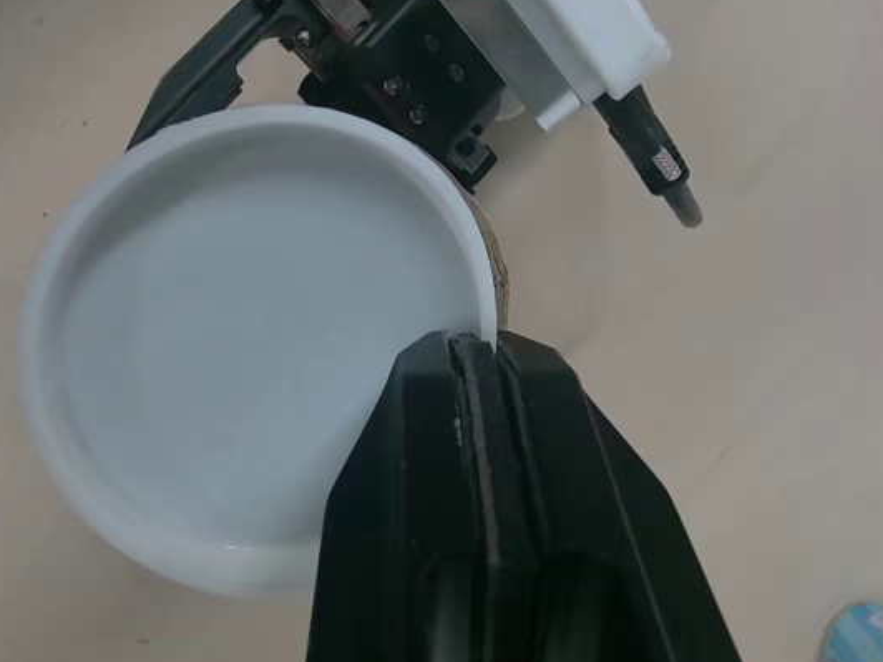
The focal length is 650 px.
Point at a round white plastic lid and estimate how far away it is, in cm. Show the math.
Location: (228, 296)
Edge pixels: (95, 526), (387, 131)
Size in the image = sqrt((387 - 95)**2 + (526 - 131)**2) = 491 px
Real size ~ 7.0 cm
Depth = focal length * real size / size in the image = 650 * 7.0 / 491 = 9.3 cm
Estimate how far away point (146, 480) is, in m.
0.098
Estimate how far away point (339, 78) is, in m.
0.151
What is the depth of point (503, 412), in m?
0.071
